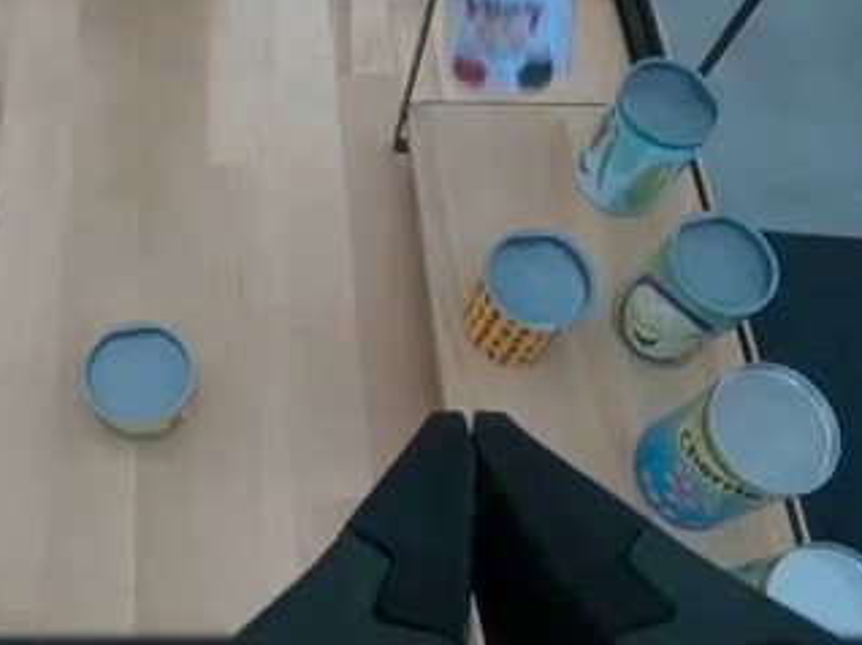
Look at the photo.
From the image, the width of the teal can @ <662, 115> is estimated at 6 cm.
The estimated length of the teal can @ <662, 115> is 10 cm.
